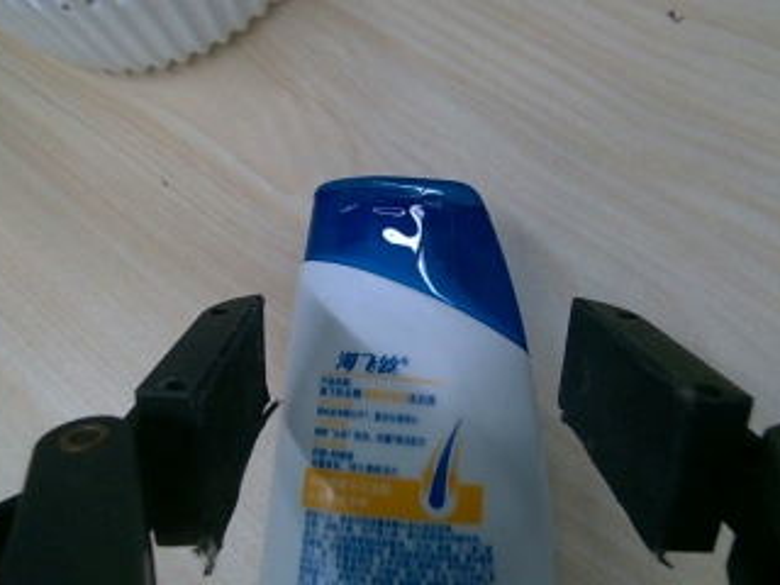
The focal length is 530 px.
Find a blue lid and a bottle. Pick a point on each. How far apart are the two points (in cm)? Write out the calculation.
Blue lid: pixel (403, 227), depth ≈ 11.5 cm
Bottle: pixel (410, 500), depth ≈ 10.0 cm
Offset in the image plane ≈ 5.3 cm
Depth offset = 11.5 - 10.0 = 1.5 cm
Total distance = sqrt(offset in the image plane^2 + depth offset^2) = sqrt(5.3^2 + 1.5^2) = 5.5 cm
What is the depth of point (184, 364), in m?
0.075
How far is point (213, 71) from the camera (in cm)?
17.3
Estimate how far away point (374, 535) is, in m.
0.099
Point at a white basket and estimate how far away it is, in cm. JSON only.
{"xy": [113, 35], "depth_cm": 15.4}
